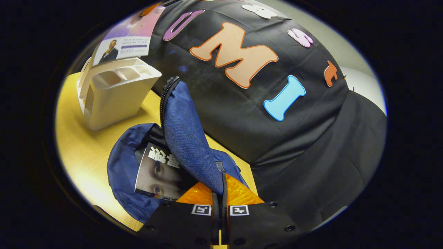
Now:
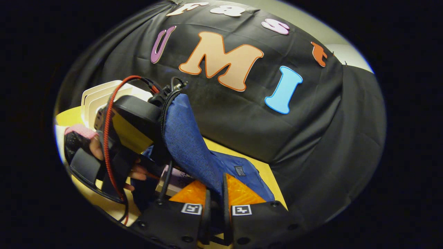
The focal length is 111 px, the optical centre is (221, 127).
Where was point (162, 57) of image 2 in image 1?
[176, 36]
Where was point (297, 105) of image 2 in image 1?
[292, 115]
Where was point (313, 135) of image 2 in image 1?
[298, 146]
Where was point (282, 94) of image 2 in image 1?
[282, 102]
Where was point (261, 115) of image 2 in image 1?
[256, 116]
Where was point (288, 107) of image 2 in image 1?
[284, 115]
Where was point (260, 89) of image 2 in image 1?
[263, 91]
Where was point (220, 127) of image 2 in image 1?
[212, 119]
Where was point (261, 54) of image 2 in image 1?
[276, 59]
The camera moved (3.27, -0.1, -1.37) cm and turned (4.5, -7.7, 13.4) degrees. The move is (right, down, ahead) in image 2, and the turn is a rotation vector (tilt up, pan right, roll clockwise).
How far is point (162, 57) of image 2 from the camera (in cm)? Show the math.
In image 1: (176, 36)
Lens distortion: too large to triangulate
Depth ≈ 44.8 cm
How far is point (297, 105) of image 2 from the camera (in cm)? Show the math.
In image 1: (292, 115)
Lens distortion: too large to triangulate
Depth ≈ 54.6 cm
